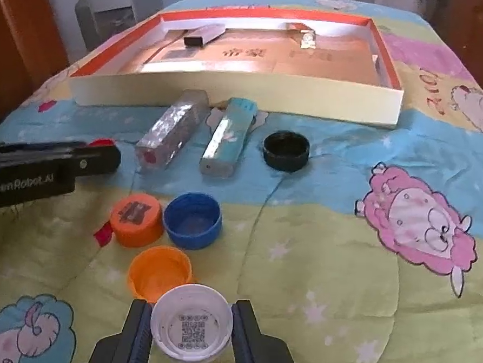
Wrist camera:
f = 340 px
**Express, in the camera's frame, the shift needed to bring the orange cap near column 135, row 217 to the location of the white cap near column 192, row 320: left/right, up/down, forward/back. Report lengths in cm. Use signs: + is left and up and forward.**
(-3.1, -3.7, -6.7)

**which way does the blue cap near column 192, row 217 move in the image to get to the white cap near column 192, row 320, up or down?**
down

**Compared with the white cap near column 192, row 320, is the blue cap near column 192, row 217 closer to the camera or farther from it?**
farther

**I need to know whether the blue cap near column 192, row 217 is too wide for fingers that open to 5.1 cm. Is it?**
No.

